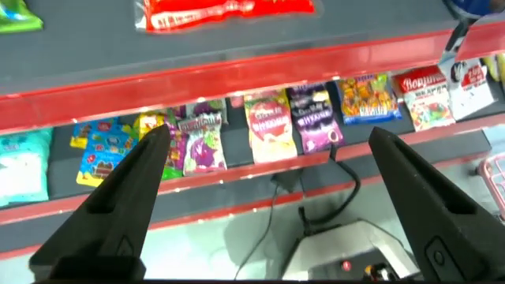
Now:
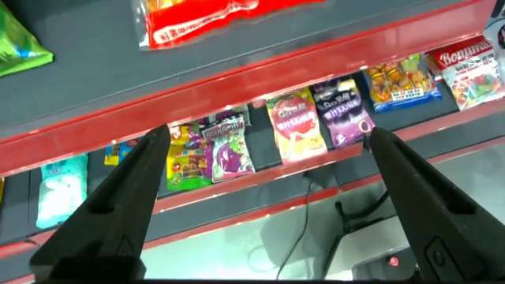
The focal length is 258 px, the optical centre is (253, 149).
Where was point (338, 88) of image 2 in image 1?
[313, 98]
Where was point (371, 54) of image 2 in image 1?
[344, 67]
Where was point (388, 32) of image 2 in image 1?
[362, 50]
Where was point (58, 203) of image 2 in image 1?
[12, 182]
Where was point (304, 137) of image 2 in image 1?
[277, 140]
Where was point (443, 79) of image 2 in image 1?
[404, 101]
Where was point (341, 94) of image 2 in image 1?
[315, 103]
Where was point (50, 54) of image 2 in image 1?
[39, 20]
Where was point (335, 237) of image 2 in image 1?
[295, 239]
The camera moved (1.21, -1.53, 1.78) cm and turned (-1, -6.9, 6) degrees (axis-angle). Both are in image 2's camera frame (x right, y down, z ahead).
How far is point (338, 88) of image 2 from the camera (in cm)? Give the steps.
Same point in image 1: (313, 98)
Lens distortion: small
With the camera's turn undone = (313, 98) rotated by (1, 6.9, -6) degrees = (341, 84)
Shift in y = 84 - 88 = -4 px, too small to triangulate
Estimated depth ~ 65.2 cm
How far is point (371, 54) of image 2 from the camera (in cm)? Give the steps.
Same point in image 1: (344, 67)
Lens distortion: small
With the camera's turn undone = (344, 67) rotated by (1, 6.9, -6) degrees = (371, 46)
Shift in y = 46 - 54 = -8 px, too small to triangulate
Estimated depth ~ 25.4 cm
